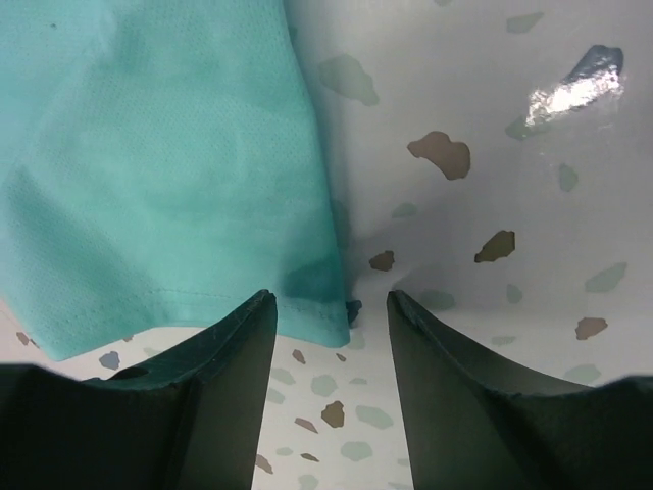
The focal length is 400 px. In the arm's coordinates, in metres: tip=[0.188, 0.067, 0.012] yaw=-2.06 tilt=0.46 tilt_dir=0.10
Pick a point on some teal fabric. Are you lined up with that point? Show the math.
Teal fabric: pixel (164, 196)
Spot straight below the gripper: (333, 294)
Error right in the picture ≈ -0.068 m
Error up in the picture ≈ 0.032 m
Picture right, in the arm's axes = (cos(yaw), sin(yaw)) = (cos(-2.06), sin(-2.06)) = (-0.470, -0.883)
Picture up, in the arm's axes = (-sin(yaw), cos(yaw)) = (0.883, -0.470)
Move = error right · picture right + error up · picture up = -0.068 · (-0.470, -0.883) + 0.032 · (0.883, -0.470) = (0.060, 0.045) m
Goal = tip + move = (0.188, 0.067) + (0.060, 0.045) = (0.248, 0.112) m
Distance to move = √(0.060² + 0.045²) = 0.075 m
Lined up (within 0.02 m)? 0.075 ≥ 0.02, so no
